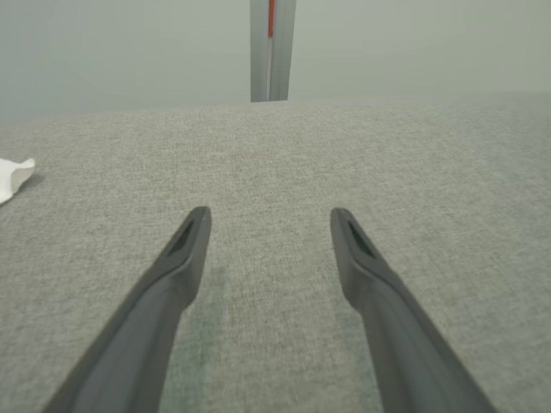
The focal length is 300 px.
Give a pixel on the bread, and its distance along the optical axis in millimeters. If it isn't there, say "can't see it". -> can't see it
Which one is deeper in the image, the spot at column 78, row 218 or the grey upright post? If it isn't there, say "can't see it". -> the grey upright post
